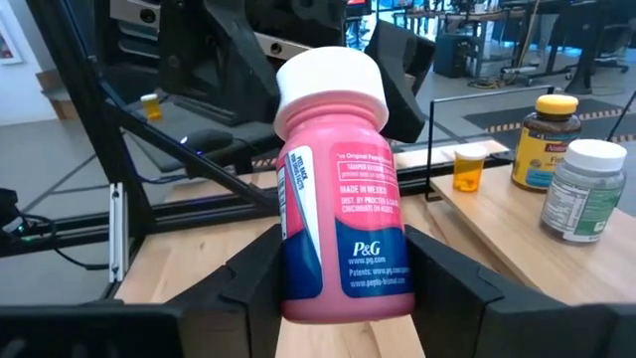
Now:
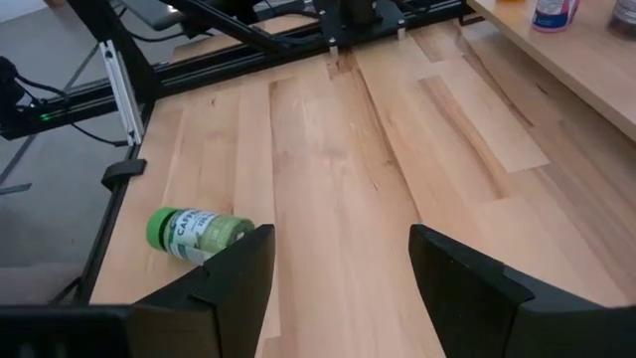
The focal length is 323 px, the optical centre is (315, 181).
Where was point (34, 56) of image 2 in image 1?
[26, 159]
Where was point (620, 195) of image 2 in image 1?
out of view
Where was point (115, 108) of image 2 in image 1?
[105, 240]
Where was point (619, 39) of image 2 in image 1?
[548, 237]
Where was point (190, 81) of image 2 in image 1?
[183, 222]
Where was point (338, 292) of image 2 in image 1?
out of view
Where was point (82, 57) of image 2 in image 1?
[74, 164]
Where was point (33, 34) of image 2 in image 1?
[33, 140]
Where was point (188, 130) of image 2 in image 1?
[172, 272]
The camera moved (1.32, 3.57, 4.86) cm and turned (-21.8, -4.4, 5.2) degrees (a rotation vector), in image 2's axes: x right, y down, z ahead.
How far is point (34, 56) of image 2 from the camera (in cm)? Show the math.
Match in image 1: (26, 159)
Lens distortion: small
Corrected for the turn = (26, 159) rotated by (21.8, 4.4, -5.2) degrees = (40, 59)
Parallax in x = 40 - 34 = 6 px, too small to triangulate
Depth ≈ 326.9 cm
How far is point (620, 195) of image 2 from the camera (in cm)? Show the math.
Match in image 1: out of view, so can't triangulate
Depth ≈ 27.0 cm
